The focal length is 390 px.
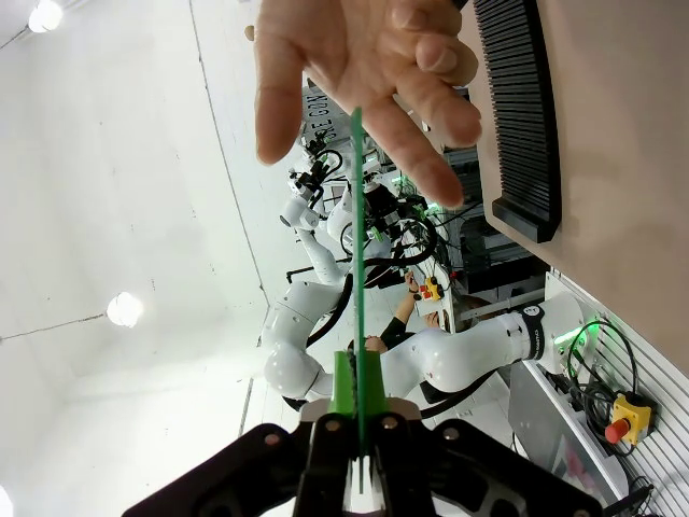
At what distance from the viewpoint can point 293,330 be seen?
853 mm

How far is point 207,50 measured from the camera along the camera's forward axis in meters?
4.085

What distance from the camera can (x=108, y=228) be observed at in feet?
15.740

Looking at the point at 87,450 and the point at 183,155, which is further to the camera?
the point at 183,155

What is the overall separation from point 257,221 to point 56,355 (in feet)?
11.556

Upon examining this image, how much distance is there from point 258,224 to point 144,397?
270.7cm

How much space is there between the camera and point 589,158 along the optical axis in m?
0.449

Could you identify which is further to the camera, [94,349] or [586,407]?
[94,349]

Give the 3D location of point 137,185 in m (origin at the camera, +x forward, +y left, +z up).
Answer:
(4.646, 2.820, 1.090)

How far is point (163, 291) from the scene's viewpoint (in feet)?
17.375

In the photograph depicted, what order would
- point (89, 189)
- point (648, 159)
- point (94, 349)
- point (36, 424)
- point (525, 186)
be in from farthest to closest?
point (94, 349), point (89, 189), point (36, 424), point (525, 186), point (648, 159)

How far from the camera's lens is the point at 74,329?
15.461ft

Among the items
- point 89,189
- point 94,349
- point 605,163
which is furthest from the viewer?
point 94,349

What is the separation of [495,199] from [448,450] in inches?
28.28

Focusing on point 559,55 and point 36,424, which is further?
point 36,424

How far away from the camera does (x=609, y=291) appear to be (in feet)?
1.526

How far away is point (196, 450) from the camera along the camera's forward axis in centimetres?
319.7

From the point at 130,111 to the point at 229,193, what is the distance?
1.784 meters

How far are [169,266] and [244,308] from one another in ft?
4.193

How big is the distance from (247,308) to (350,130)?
3.656 metres

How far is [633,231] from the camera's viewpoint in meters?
0.391

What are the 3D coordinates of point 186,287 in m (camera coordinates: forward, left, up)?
(5.328, 2.319, -0.299)

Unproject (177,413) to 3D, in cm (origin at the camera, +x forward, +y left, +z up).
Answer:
(372.5, 182.9, -158.7)
